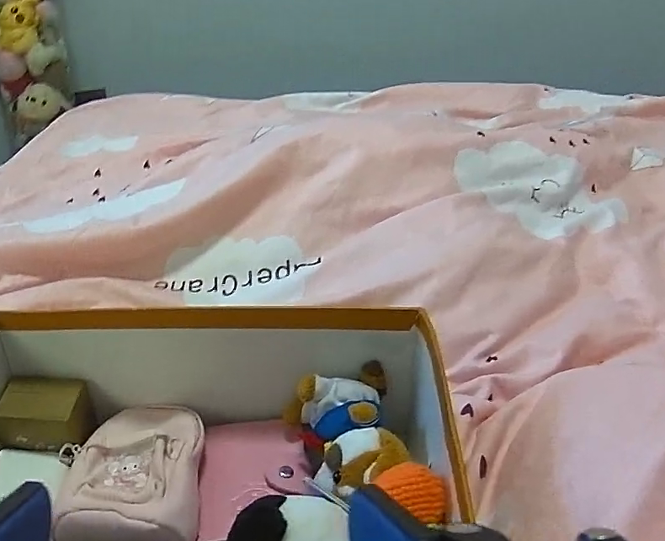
- is the surface at column 256, row 375 more distant from the lens than the surface at column 601, row 92
Answer yes or no.
- No
- I'd like to know how much farther the surface at column 478, row 164 is than the surface at column 459, row 537 from where the camera is.
- 59.0 cm
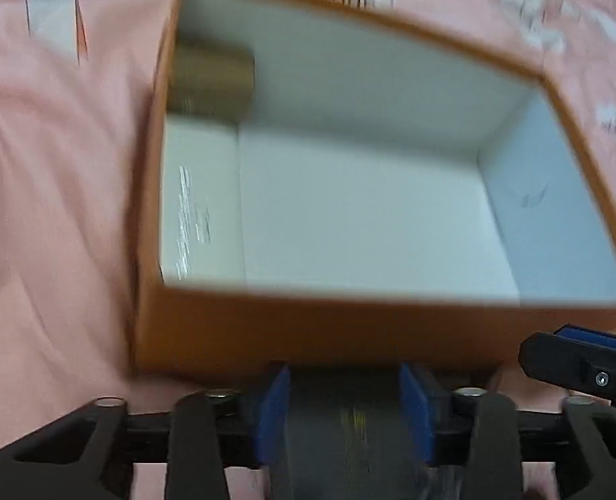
- is the surface at column 127, row 221 more distant from the lens than the surface at column 353, row 116
Answer yes or no.
- No
- I'd like to know how much farther the surface at column 536, row 258 is than the surface at column 22, row 290 from where the camera is.
- 15.6 cm
